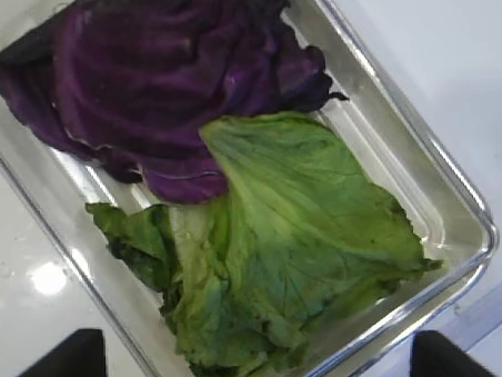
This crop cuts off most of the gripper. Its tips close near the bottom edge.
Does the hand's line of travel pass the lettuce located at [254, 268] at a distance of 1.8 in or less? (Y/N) Y
